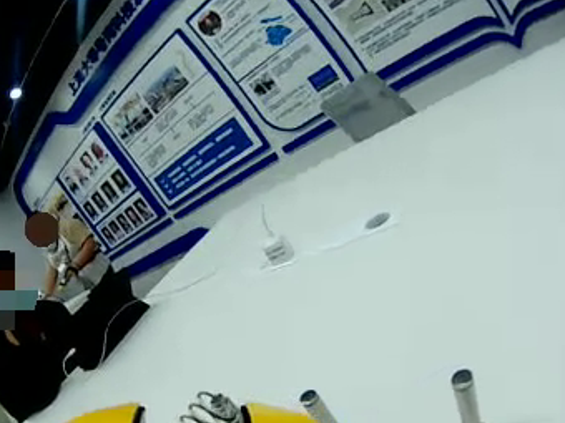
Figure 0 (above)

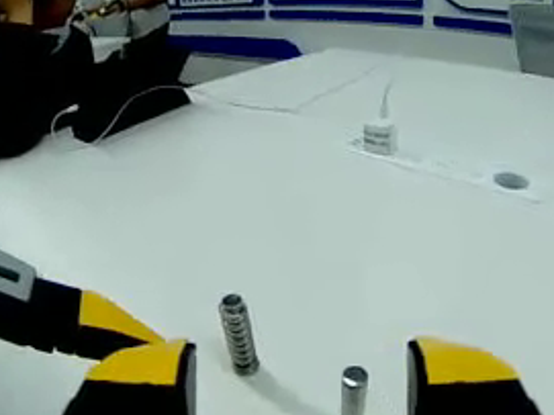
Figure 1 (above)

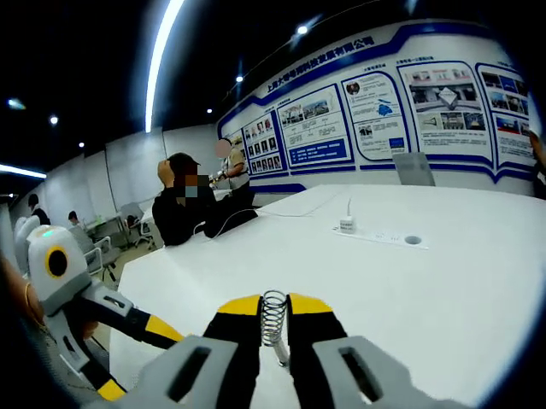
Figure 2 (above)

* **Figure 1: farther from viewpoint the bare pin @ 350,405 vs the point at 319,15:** the point at 319,15
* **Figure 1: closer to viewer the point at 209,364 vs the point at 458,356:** the point at 458,356
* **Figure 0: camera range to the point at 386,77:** 1.97 m
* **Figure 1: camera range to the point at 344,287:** 0.32 m
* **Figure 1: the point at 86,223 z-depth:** 0.42 m
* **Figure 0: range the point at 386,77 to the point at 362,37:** 0.27 m
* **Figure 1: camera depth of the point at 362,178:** 0.47 m
